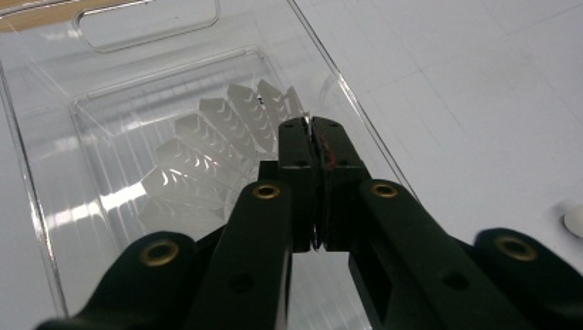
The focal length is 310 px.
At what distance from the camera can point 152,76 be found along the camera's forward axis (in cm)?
23.6

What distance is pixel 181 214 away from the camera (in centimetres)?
18.4

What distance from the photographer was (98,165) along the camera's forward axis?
0.681 feet

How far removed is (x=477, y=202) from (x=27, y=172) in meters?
0.324

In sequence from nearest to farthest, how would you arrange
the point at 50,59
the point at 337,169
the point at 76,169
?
the point at 337,169
the point at 76,169
the point at 50,59

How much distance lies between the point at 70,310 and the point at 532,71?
1.402ft

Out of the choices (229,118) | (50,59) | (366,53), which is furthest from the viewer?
(366,53)

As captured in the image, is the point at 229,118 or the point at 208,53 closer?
the point at 229,118

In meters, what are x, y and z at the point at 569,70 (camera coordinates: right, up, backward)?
(0.283, 0.097, -0.312)

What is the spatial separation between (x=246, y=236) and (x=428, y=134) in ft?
0.769

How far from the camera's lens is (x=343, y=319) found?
0.199m

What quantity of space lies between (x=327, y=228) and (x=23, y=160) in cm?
22.0

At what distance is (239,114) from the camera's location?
176mm

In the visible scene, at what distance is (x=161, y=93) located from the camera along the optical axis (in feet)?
0.764

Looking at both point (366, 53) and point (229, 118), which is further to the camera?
point (366, 53)

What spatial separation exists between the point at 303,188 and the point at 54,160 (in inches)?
7.89

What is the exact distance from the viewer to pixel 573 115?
0.958 feet

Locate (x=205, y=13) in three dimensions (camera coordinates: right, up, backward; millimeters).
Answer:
(-74, 131, -264)

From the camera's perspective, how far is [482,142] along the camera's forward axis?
0.868ft

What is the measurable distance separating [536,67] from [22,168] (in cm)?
44.7

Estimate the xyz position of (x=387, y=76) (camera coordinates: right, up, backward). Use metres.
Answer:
(0.085, 0.079, -0.272)

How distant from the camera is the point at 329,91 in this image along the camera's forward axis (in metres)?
0.256

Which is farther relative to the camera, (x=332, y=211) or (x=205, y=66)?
(x=205, y=66)
